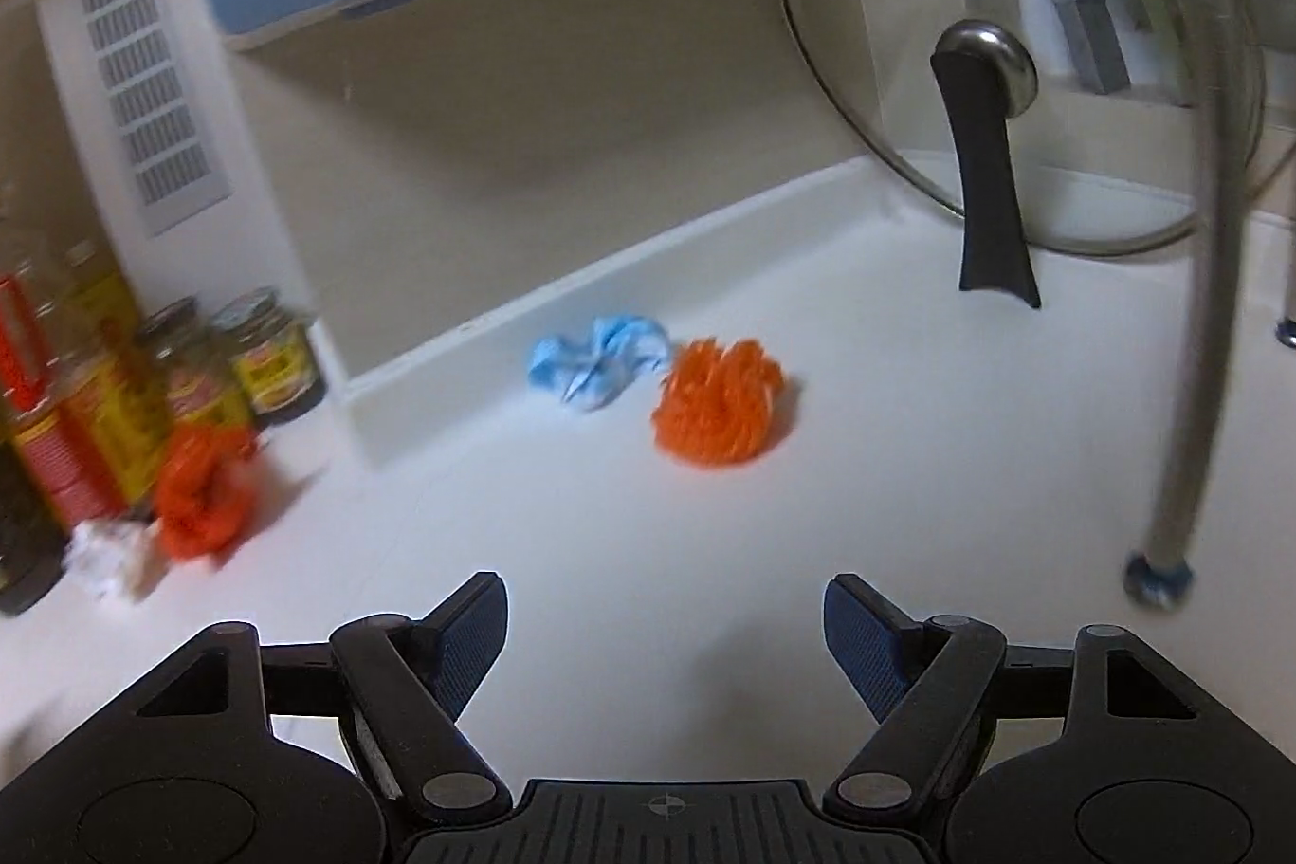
The crumpled blue scrap: how wide?
Approx. 4.6 cm.
Tell me how long the crumpled blue scrap is, end to end.
Approx. 8.9 cm.
From where the camera stands, is the steel tap pipe or the orange wad closer?
The steel tap pipe.
Estimate depth: the crumpled blue scrap.
Approx. 41.1 cm.
